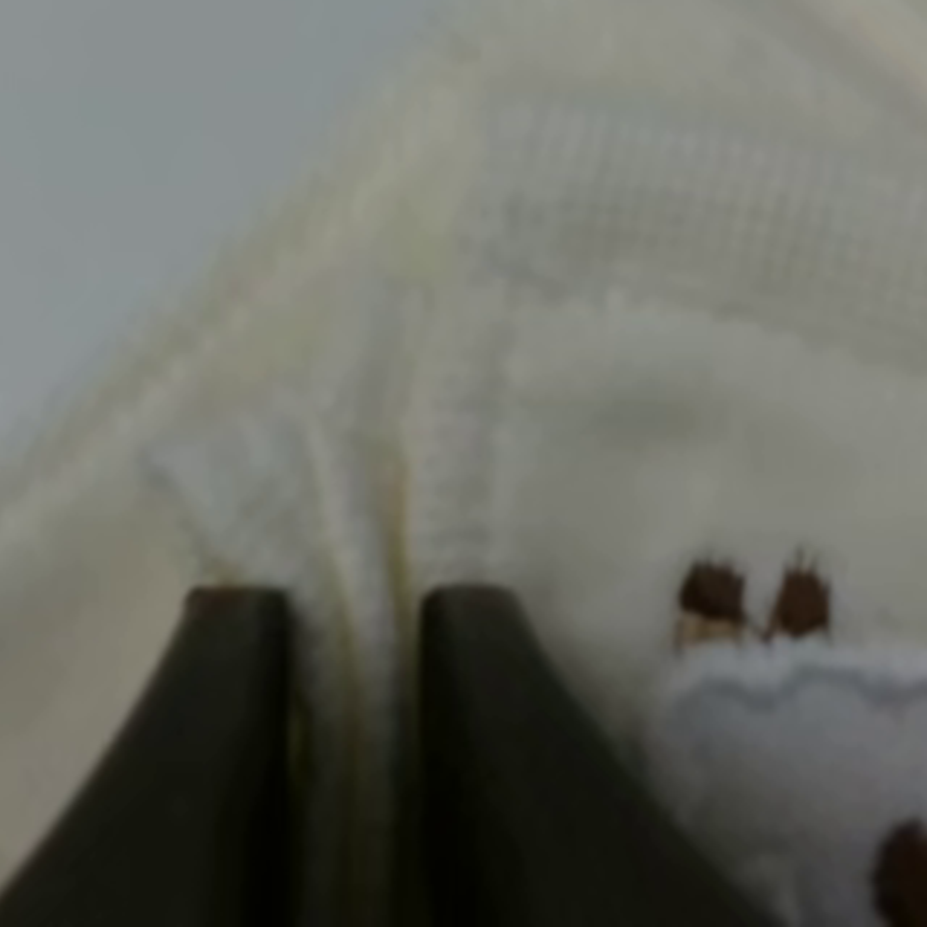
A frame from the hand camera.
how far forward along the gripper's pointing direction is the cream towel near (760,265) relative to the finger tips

That'd be 2.7 centimeters.

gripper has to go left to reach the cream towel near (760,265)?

no

